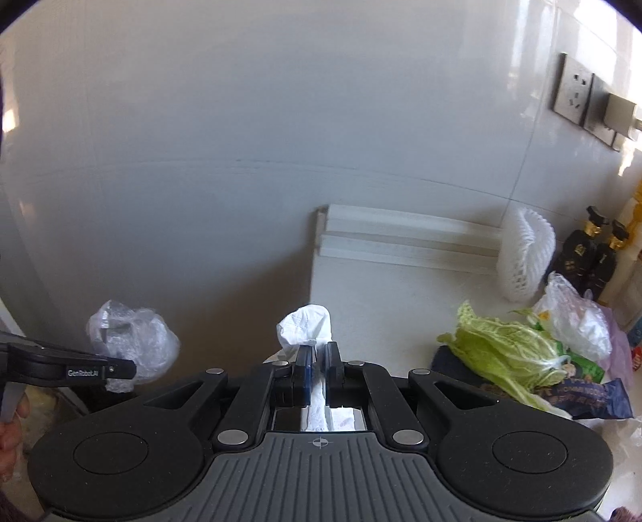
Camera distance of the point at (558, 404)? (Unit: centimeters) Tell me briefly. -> From where the picture was taken, the point at (558, 404) is about 19.4 cm away.
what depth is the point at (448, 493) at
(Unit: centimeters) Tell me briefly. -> Seen from the camera, the point at (448, 493) lies at a depth of 3.8 cm.
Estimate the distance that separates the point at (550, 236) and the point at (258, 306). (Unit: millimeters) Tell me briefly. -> As the crow flies, the point at (550, 236) to the point at (258, 306) is 449 mm.
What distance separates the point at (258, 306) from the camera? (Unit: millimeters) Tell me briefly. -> The depth of the point at (258, 306) is 484 mm.
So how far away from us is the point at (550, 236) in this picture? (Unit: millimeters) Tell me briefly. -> Relative to the camera, the point at (550, 236) sits at a depth of 294 mm.
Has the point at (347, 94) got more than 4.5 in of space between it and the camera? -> Yes
